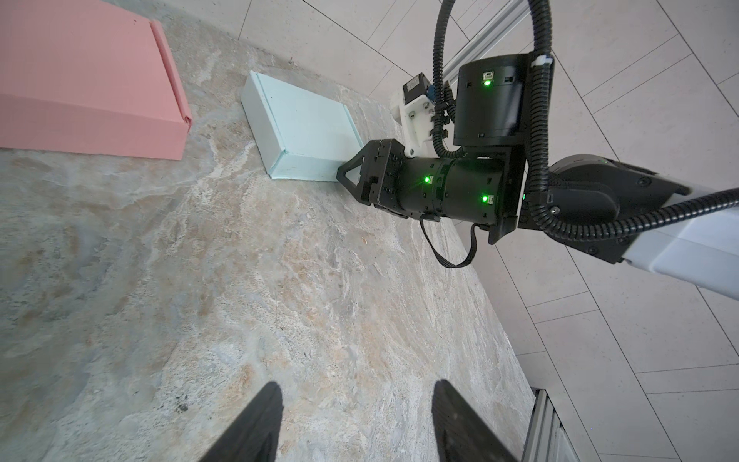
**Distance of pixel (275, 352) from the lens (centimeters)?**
23.3 centimeters

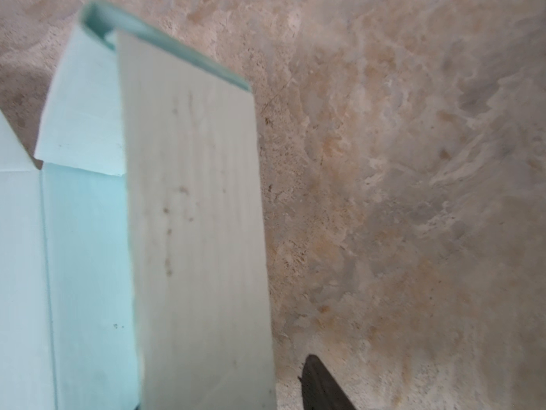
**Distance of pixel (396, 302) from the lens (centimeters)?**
14.1 centimeters

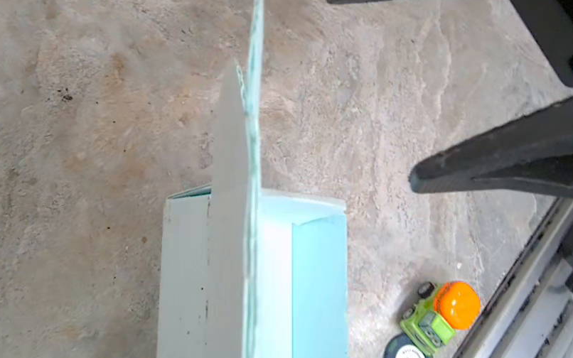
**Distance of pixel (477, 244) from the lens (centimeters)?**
41.4 centimeters

